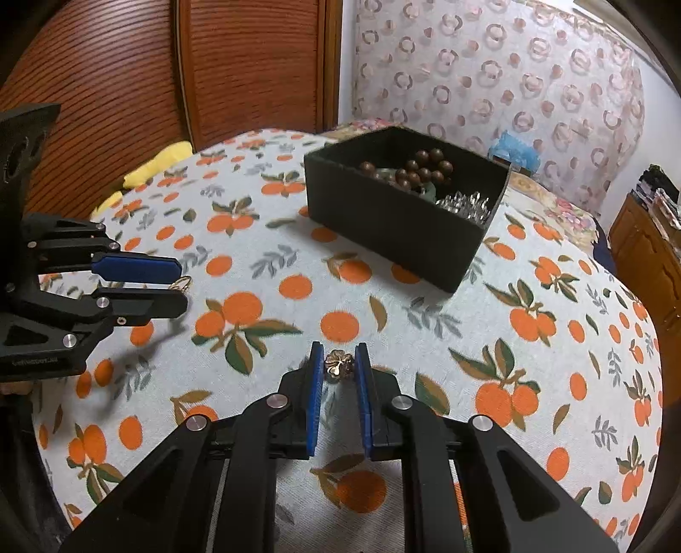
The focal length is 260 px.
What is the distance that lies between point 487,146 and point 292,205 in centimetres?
198.2

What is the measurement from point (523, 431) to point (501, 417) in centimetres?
1.8

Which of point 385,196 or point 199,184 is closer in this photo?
point 385,196

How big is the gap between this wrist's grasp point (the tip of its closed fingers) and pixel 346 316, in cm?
2.9

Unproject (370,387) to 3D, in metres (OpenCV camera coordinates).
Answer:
(0.011, 0.036, 0.089)

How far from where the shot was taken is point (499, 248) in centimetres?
19.3

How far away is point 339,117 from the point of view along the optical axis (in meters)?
1.937

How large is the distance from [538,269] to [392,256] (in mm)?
137

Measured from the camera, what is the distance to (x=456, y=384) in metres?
0.122

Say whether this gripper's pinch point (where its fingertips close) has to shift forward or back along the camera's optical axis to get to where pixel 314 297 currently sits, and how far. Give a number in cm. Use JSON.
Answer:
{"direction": "forward", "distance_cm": 2.9}

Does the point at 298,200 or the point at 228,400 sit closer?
the point at 228,400

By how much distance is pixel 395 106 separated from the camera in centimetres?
170.7

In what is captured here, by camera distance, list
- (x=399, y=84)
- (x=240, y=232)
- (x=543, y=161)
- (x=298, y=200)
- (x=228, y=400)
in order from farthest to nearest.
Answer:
1. (x=399, y=84)
2. (x=543, y=161)
3. (x=298, y=200)
4. (x=240, y=232)
5. (x=228, y=400)

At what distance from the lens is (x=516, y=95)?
111.2cm

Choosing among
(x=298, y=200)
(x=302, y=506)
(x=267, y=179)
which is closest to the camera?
(x=302, y=506)

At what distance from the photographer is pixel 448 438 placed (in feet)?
0.218

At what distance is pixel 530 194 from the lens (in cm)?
90.3

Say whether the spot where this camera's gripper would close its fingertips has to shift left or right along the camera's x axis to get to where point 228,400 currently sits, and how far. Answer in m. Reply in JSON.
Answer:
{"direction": "left", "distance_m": 0.057}

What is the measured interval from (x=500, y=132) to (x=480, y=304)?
6.503 feet

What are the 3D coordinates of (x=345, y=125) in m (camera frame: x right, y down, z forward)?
(0.035, -0.843, 1.184)

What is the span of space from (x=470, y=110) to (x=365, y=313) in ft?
6.662

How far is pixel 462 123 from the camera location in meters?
1.513

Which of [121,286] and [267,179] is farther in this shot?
[267,179]

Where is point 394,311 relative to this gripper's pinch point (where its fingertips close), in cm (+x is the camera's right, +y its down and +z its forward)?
(3.2, -2.2, 2.3)

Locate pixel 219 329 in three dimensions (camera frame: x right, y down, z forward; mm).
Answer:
(-70, 25, 142)

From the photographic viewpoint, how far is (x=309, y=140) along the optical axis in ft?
1.101
